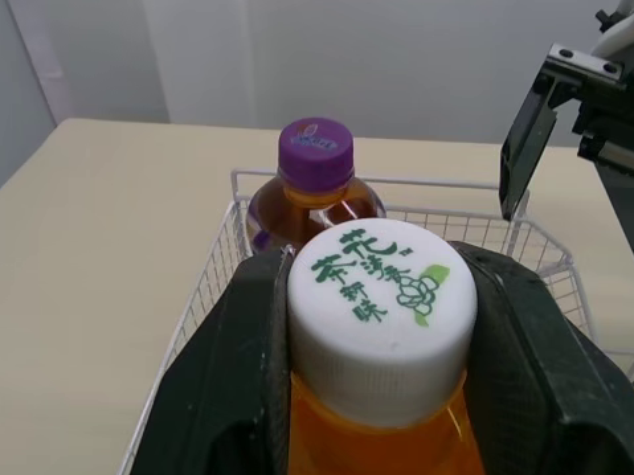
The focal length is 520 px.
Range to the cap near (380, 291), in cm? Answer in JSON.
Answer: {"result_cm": 8.1}
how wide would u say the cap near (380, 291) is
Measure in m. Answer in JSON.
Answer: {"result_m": 0.028}
